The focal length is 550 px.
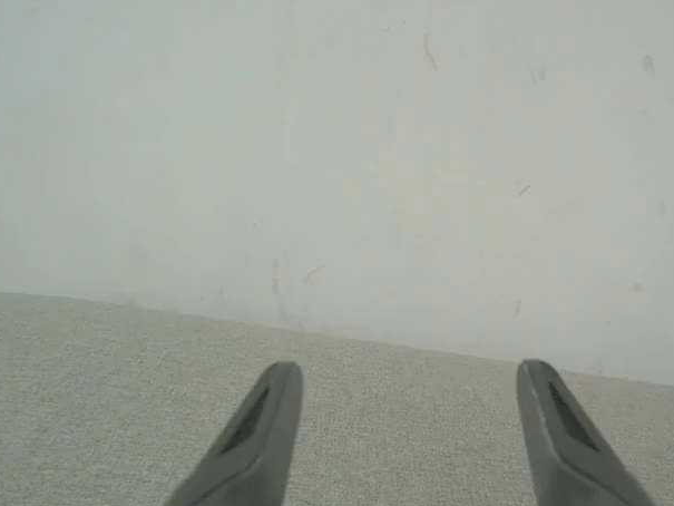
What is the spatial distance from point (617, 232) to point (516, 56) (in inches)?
8.49

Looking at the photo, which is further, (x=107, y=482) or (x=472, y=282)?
(x=472, y=282)

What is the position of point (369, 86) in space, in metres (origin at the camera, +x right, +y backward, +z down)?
(0.033, -0.567, -0.161)

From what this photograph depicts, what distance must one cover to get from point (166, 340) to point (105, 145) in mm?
270

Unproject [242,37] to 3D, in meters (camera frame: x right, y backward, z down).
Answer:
(-0.086, -0.568, -0.200)

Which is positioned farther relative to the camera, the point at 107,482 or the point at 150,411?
the point at 150,411

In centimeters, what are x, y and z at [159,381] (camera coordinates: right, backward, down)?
(-11.4, -36.7, 8.4)

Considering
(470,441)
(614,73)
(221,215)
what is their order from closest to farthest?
(470,441), (614,73), (221,215)

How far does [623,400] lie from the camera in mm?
394

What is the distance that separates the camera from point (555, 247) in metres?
0.59

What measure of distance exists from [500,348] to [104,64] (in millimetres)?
502

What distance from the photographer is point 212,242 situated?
2.067 feet

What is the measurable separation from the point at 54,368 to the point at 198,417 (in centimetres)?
11.1

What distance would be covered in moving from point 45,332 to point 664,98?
1.942 feet

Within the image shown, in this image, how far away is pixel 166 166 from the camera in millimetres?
611

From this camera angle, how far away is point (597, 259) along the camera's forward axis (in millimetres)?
586

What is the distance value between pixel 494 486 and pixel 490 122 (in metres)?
0.39

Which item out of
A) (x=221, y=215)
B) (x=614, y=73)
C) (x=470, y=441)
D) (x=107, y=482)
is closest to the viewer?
(x=107, y=482)

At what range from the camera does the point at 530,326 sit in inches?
24.24

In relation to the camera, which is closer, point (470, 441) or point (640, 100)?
point (470, 441)

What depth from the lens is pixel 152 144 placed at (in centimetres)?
60.6

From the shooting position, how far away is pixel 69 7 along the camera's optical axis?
0.58m

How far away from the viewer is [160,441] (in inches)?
12.04
